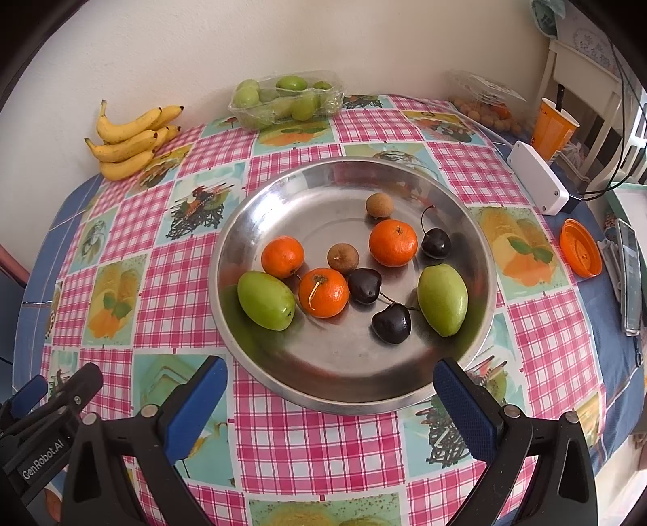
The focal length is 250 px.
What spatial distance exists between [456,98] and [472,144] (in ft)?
0.623

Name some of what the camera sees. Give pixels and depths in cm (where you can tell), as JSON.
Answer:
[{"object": "phone", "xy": [631, 279]}, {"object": "orange cup", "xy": [552, 126]}, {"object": "orange lid", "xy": [580, 248]}, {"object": "round steel plate", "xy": [465, 227], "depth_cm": 19.8}, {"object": "white box", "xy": [536, 182]}]

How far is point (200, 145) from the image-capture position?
34.9 centimetres

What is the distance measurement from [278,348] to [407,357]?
100 millimetres

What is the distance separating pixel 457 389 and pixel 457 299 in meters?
0.098

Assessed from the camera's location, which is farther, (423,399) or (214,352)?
(214,352)

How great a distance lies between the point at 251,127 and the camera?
0.326m

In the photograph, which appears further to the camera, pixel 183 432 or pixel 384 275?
pixel 384 275

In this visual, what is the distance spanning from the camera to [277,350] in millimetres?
184

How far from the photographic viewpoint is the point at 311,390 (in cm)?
15.2

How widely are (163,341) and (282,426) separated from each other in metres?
0.139

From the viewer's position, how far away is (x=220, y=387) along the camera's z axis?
0.094 meters

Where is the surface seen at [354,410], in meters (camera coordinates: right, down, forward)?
(0.016, 0.076, 0.137)

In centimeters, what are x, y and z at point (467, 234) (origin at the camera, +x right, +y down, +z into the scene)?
(12.6, -4.5, 19.7)

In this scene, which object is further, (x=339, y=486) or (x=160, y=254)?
(x=160, y=254)

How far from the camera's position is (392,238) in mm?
187

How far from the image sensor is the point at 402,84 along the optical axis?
1.197ft

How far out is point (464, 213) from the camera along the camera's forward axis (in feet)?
0.649
